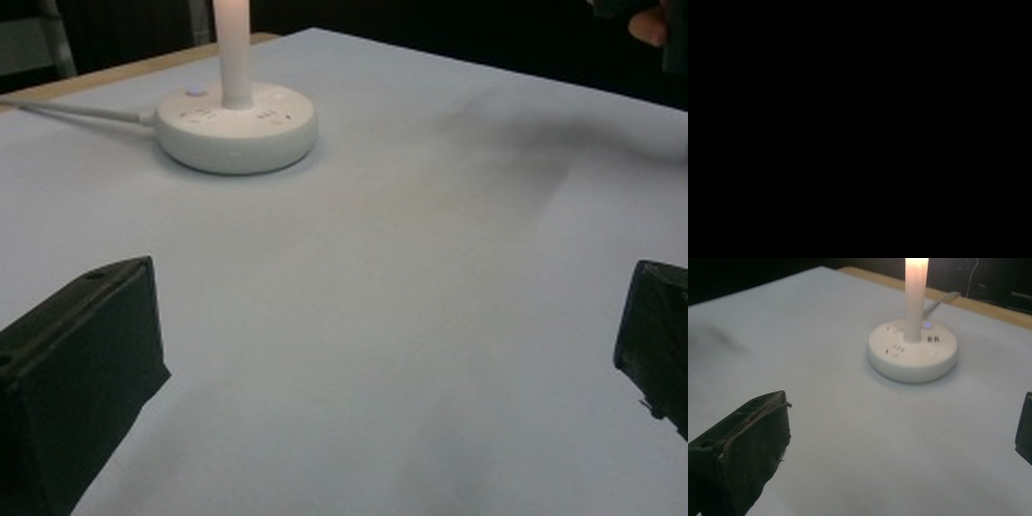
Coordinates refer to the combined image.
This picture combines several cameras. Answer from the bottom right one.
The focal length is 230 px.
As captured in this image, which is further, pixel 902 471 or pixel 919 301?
pixel 919 301

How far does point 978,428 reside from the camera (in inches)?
8.98

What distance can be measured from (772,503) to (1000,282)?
2.223 meters

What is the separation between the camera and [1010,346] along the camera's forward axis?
0.324 meters

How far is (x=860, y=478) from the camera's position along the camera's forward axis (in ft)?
0.666

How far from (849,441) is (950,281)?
2.156 meters

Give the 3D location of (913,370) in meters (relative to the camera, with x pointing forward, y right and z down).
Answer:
(0.266, 0.062, -0.019)

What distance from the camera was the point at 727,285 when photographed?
562mm

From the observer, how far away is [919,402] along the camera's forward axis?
0.261 metres

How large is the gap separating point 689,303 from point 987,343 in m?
0.588

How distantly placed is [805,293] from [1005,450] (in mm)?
477

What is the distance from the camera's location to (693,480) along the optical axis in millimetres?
58

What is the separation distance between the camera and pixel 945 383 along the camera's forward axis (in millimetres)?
280

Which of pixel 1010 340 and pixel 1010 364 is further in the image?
pixel 1010 340

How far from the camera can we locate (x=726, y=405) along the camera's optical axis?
0.282 metres

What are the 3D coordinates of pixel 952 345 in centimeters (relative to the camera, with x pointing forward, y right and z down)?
(28.8, 11.7, -5.3)

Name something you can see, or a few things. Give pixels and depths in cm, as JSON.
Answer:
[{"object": "lit stem", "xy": [916, 295], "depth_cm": 25.3}]

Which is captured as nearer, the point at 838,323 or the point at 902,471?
the point at 902,471
